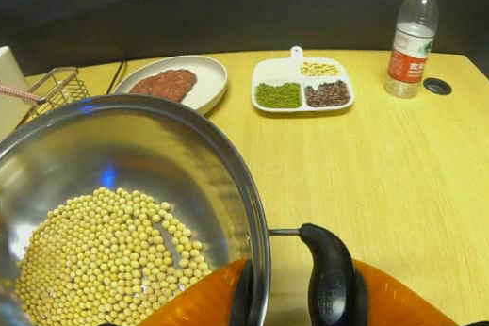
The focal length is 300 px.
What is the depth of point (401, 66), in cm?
43.4
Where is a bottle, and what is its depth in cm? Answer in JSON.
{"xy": [420, 7], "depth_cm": 36.6}
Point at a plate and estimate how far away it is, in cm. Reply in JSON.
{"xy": [277, 73], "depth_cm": 51.3}
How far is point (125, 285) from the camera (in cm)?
16.5
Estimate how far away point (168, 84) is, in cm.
47.4
